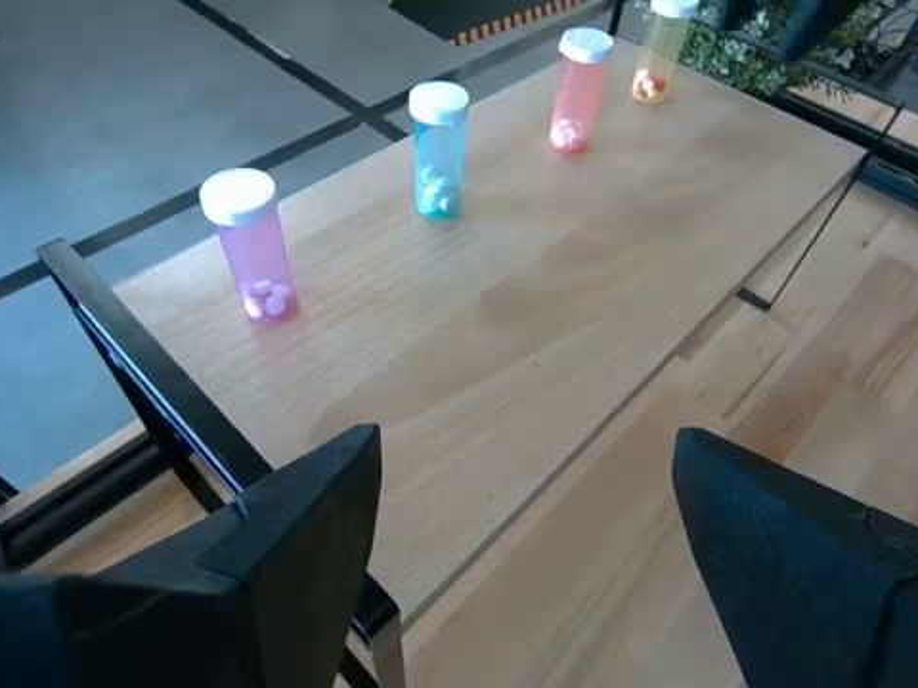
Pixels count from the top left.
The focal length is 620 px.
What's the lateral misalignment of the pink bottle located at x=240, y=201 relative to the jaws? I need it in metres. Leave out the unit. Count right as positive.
-0.098
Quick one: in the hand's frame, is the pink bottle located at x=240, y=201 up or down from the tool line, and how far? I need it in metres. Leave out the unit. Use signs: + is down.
-0.030
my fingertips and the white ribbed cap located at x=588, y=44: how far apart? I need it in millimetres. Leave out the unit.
279
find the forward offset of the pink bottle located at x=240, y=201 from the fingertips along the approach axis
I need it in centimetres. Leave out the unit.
12.8
